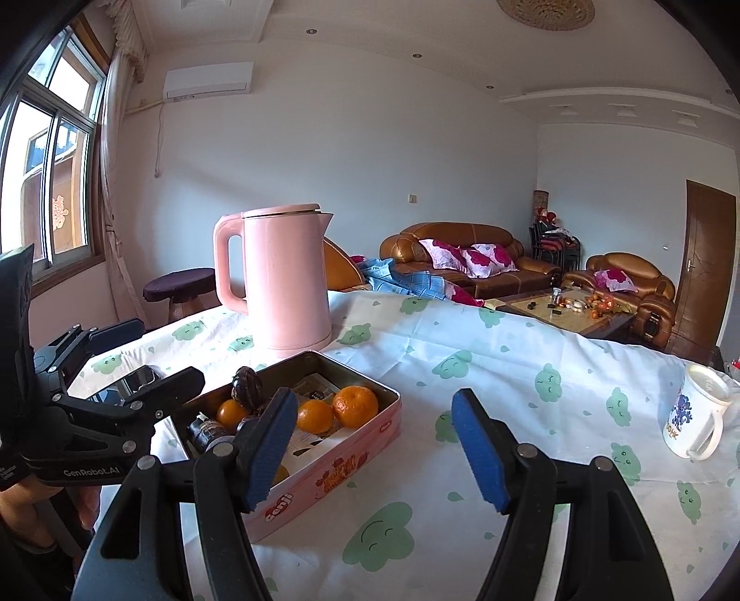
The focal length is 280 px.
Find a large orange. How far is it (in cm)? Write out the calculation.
Location: (355, 403)
Edges: (336, 416), (374, 394)
Span in pixels = sqrt((374 - 336)**2 + (416 - 394)**2) = 44 px
Actual span ~ 4.5 cm
Depth = focal length * actual span / span in pixels = 280 * 4.5 / 44 = 28.6 cm
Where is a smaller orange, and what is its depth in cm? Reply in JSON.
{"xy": [314, 414], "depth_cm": 26.8}
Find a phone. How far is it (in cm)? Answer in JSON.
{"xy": [137, 376], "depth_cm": 32.2}
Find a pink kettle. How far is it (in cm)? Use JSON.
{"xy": [286, 303], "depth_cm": 40.4}
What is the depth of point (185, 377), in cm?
12.8
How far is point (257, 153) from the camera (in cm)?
200.0
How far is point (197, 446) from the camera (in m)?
0.21
